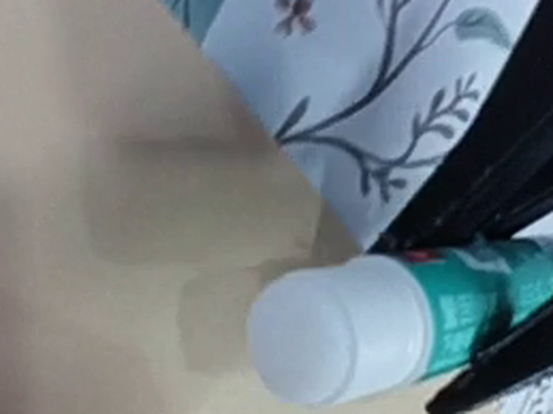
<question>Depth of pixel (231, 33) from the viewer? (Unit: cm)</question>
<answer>about 13.1 centimeters</answer>
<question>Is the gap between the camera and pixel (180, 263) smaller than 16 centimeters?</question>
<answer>yep</answer>
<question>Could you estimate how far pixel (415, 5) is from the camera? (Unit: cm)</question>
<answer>about 16.1 centimeters</answer>
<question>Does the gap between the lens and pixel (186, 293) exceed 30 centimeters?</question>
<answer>nope</answer>
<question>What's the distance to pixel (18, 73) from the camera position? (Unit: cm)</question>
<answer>about 10.7 centimeters</answer>
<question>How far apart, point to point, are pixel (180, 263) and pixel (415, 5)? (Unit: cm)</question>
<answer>about 8.3 centimeters</answer>
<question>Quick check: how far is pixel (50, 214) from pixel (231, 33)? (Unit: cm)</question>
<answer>about 4.8 centimeters</answer>
